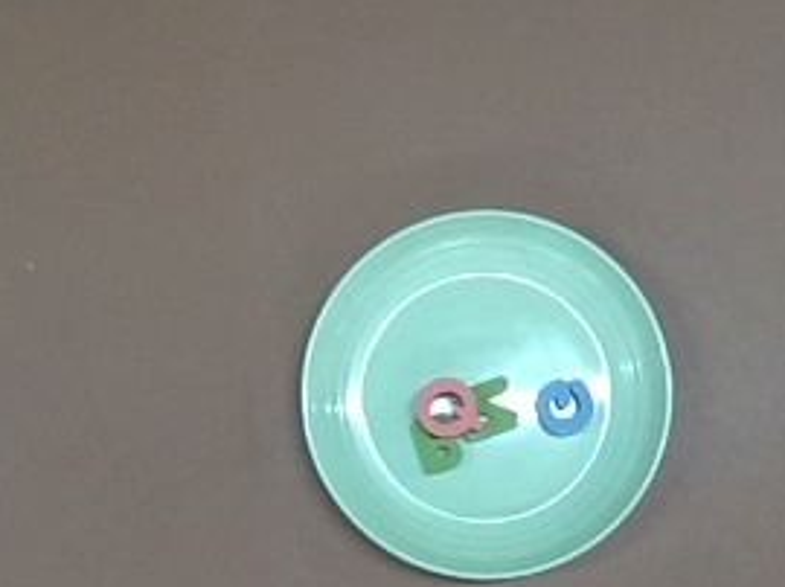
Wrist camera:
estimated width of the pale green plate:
196 mm
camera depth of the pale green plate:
620 mm
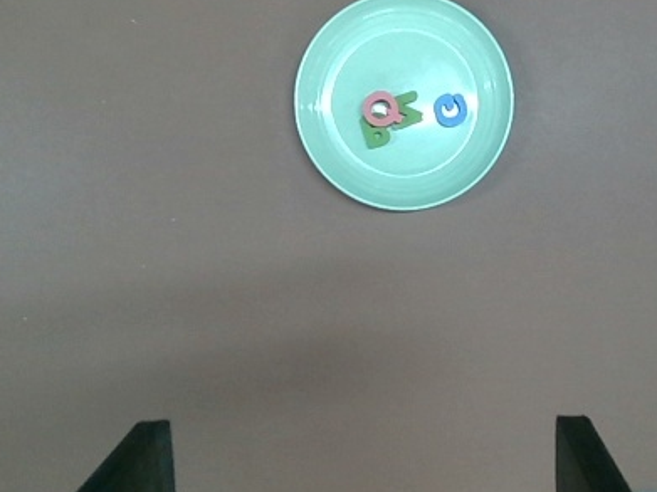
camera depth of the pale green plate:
603 mm
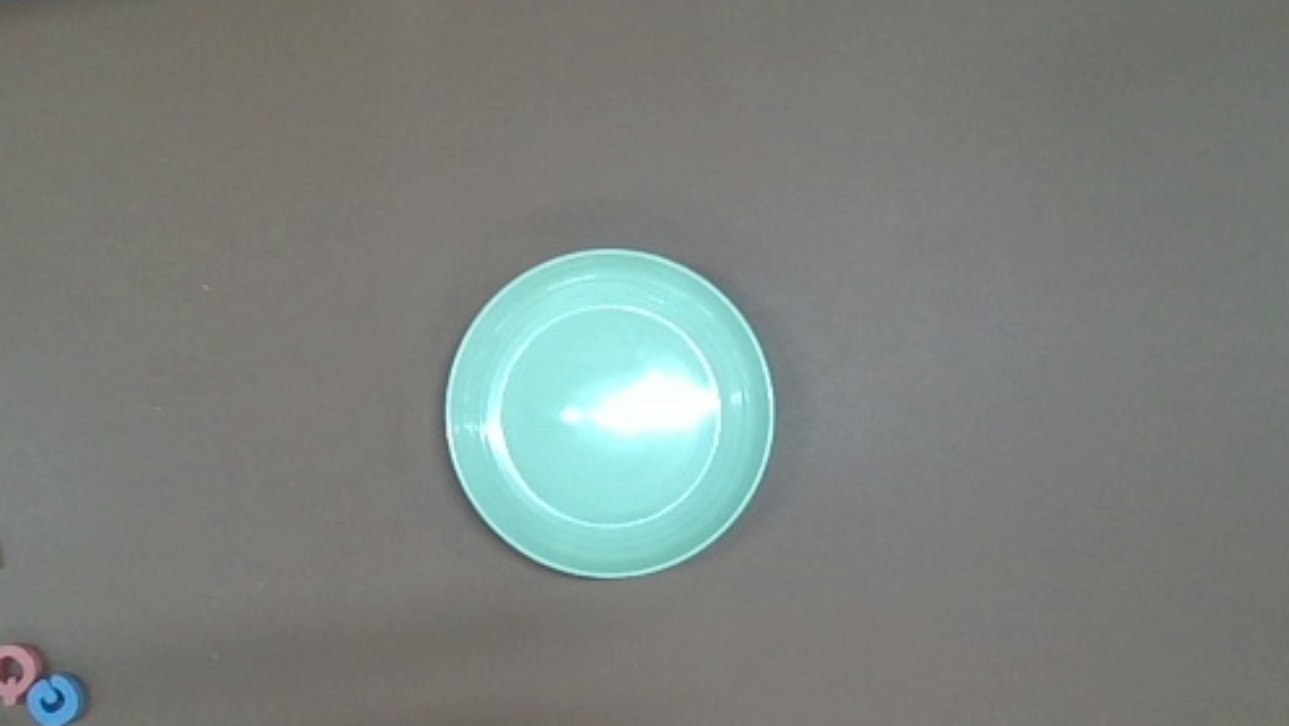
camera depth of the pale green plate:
622 mm
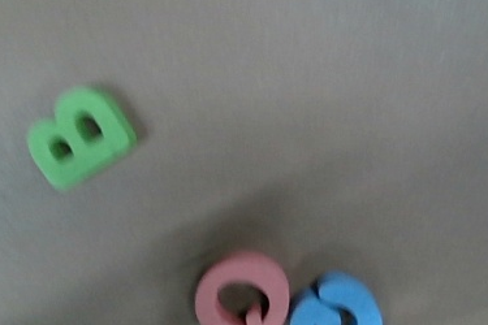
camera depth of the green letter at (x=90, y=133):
165 mm
